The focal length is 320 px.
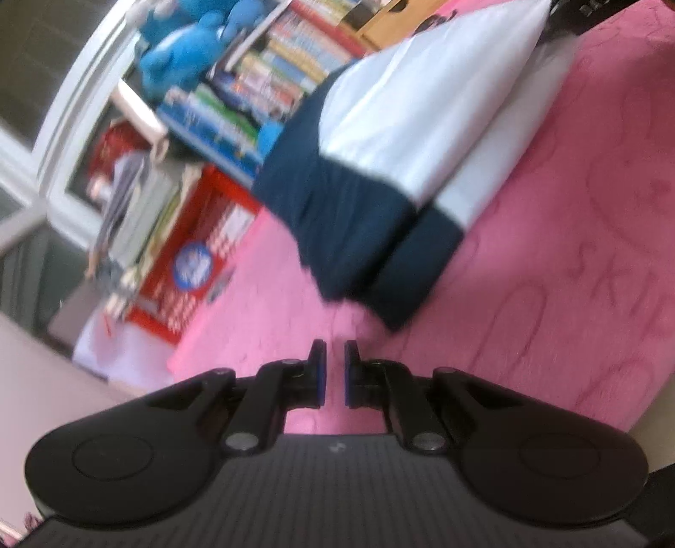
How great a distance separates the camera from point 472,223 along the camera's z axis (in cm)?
14.6

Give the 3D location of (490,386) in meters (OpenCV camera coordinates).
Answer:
(0.043, 0.032, 0.078)

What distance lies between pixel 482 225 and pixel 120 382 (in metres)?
0.583

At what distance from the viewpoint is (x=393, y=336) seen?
0.156m

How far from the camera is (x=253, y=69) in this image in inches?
19.22

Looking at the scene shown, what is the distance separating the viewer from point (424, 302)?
0.150m

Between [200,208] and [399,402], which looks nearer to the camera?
[399,402]

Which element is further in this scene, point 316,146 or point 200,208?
point 200,208

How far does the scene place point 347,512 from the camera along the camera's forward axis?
4.2 cm

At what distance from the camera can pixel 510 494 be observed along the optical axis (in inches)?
1.60

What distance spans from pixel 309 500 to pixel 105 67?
901 mm

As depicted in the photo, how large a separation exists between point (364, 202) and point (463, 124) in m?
0.058

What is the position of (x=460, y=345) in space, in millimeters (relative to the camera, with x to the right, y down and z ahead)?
(51, 30, 123)

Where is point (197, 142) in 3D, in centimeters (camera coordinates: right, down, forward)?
(-24.7, -23.2, 48.7)

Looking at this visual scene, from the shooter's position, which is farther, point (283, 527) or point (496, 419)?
point (496, 419)

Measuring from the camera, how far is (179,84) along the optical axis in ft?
1.481

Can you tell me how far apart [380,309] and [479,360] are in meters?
0.051

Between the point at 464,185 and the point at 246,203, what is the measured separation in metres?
0.470

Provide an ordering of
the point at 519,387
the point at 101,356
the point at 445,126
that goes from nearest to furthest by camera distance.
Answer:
the point at 519,387, the point at 445,126, the point at 101,356

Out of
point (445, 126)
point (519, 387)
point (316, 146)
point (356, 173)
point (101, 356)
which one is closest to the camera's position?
point (519, 387)

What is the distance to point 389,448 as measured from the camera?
5.8 cm

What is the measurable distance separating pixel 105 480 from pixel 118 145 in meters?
0.617

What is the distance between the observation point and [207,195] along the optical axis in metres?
0.513
